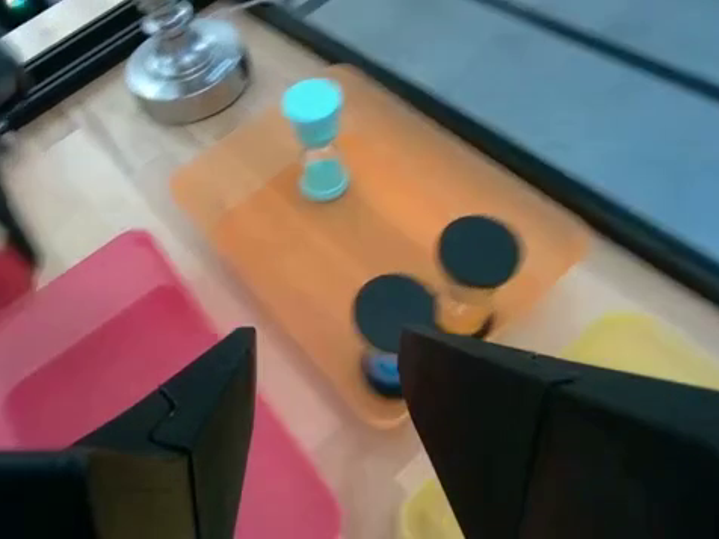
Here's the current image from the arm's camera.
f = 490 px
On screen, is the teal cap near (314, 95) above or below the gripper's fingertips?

The teal cap near (314, 95) appears above the gripper's fingertips in the frame.

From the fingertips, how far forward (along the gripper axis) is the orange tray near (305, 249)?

29.8 centimetres.

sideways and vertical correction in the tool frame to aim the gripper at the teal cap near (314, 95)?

Aligning the claw with the teal cap near (314, 95) in the end effector's frame takes 0.7 centimetres to the right and 4.8 centimetres up.

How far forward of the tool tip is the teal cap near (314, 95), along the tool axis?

Close to 29.0 centimetres.

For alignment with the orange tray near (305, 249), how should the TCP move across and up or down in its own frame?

Shift 0.2 centimetres to the right and 7.6 centimetres down.

